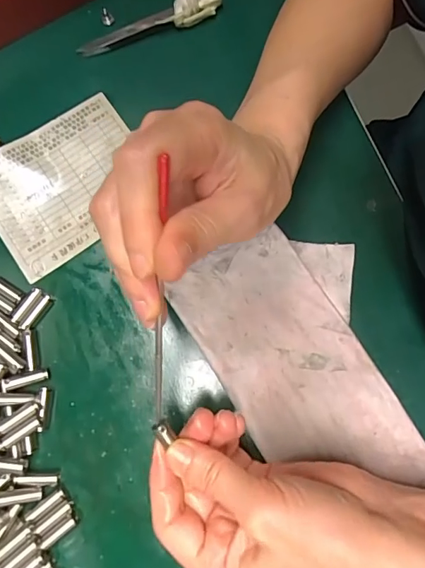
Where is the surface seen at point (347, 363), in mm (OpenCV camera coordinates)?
(82, 47, 280)

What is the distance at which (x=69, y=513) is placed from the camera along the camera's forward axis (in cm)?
26.8

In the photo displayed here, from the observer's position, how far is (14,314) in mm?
280

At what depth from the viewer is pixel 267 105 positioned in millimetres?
228

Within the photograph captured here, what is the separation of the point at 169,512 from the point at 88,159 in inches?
8.49

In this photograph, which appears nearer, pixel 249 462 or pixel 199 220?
pixel 199 220

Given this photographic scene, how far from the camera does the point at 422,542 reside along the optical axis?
0.674 ft

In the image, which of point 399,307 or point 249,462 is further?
point 399,307

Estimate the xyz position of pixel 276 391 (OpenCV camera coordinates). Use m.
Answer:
(0.038, 0.063, 0.278)

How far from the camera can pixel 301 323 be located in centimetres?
28.5

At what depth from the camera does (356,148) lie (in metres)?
0.30

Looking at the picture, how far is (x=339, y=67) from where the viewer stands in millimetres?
253

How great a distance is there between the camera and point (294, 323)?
285 mm

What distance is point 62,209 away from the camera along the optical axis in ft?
0.97

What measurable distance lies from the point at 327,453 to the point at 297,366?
52mm

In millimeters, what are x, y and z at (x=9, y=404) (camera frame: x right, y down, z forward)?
(-118, 69, 269)

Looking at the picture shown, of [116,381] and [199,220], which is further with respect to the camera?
[116,381]

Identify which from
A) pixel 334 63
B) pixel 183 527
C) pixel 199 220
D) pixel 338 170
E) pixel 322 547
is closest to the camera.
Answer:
pixel 199 220

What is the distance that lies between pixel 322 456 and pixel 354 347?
0.07 metres

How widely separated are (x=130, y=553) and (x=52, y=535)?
0.04 metres

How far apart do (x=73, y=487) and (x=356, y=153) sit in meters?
0.28

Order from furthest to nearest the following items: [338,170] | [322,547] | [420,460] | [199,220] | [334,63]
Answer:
[338,170], [420,460], [334,63], [322,547], [199,220]

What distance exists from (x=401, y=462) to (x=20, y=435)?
220mm
